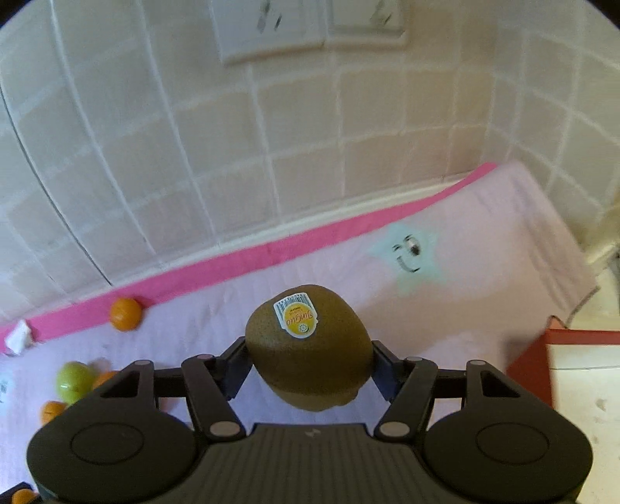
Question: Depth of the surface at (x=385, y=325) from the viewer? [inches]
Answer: About 9.6 inches.

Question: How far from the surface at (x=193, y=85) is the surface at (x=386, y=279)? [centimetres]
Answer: About 24.4 centimetres.

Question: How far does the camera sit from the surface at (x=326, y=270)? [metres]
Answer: About 0.284 metres.

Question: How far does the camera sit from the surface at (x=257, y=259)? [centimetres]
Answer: About 29.4 centimetres.

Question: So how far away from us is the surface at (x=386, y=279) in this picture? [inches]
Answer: About 10.6 inches.

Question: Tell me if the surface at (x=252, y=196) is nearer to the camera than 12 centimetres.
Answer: No.

